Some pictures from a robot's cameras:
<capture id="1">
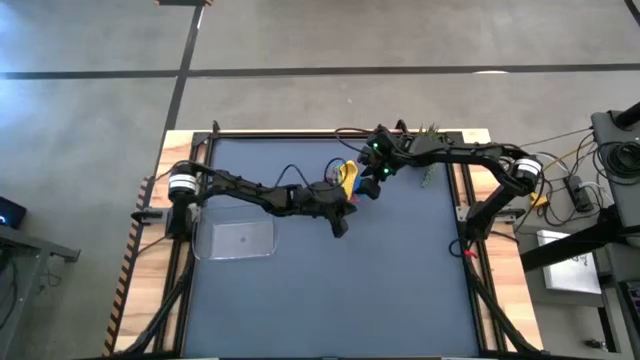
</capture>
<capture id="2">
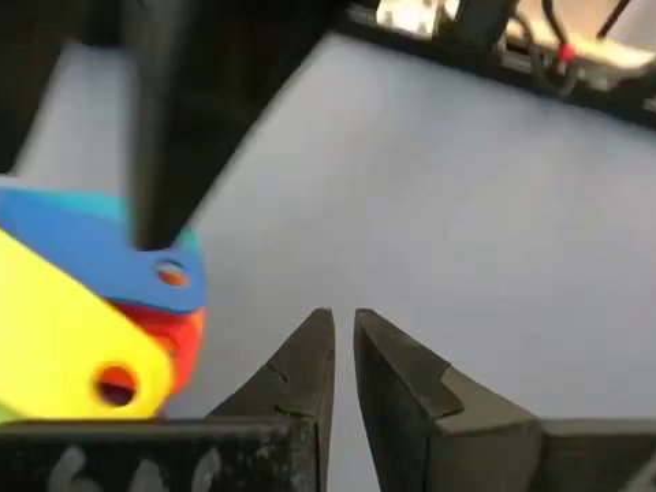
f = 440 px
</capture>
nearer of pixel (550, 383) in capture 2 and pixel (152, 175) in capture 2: pixel (152, 175) in capture 2
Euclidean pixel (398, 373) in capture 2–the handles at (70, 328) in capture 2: 7.6 cm
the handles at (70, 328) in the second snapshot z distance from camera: 9.9 cm
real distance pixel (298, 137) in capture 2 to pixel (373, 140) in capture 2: 4.9 cm
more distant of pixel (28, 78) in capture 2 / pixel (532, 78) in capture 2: pixel (532, 78) in capture 2
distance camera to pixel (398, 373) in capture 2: 7.1 cm
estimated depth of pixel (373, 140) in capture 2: 28.8 cm
